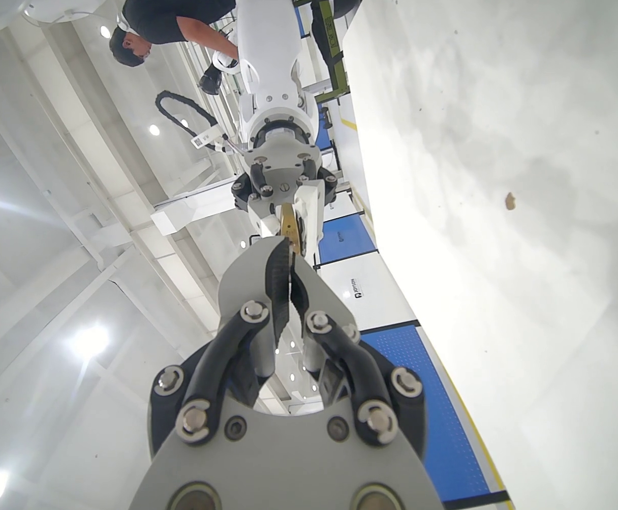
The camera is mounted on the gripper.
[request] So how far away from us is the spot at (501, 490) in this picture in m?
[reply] 1.44 meters
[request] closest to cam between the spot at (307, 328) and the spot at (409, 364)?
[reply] The spot at (307, 328)
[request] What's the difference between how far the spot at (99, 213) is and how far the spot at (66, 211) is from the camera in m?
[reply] 0.44 meters
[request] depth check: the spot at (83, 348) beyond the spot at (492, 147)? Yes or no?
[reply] Yes
